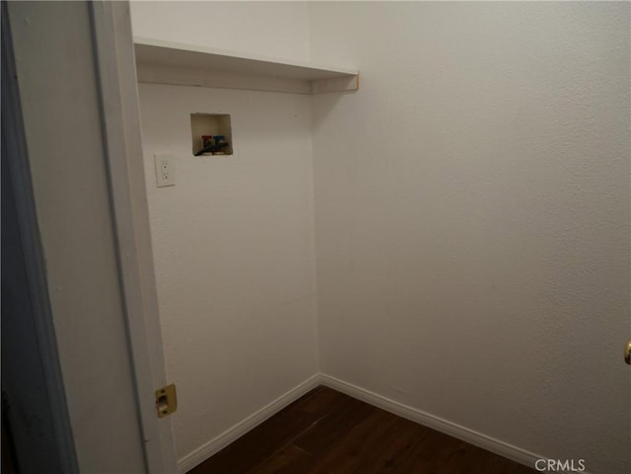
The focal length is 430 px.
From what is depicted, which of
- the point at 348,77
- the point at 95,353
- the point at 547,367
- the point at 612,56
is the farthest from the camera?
the point at 348,77

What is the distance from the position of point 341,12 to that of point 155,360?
198 cm

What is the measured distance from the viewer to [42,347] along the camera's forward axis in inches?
24.6

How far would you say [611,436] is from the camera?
1.74 m

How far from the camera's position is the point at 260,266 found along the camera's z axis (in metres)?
2.25

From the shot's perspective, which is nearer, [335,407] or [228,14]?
[228,14]

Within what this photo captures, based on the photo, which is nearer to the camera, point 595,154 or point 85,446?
point 85,446

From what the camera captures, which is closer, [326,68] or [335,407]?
[326,68]

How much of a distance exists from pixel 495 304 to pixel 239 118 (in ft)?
4.77

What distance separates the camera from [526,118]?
5.69 feet

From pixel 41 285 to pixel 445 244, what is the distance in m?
1.75

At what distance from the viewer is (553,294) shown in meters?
1.79

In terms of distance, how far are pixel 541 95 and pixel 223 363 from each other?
1824 mm

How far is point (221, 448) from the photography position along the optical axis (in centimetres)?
214

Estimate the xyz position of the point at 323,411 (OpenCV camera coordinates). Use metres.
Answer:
(0.05, 0.97, 2.42)

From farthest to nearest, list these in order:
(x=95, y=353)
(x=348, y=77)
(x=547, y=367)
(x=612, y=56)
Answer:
(x=348, y=77) → (x=547, y=367) → (x=612, y=56) → (x=95, y=353)

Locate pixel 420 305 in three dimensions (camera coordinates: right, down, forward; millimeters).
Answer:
(529, 345, 2188)

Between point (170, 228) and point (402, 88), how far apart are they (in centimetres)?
124

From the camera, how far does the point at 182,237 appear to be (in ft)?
6.19

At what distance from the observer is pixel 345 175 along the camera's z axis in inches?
91.5

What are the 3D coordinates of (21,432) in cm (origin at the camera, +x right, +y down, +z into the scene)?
(-51, 34, 76)

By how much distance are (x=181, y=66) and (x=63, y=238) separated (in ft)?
4.54

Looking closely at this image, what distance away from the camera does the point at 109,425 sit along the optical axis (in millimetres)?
695
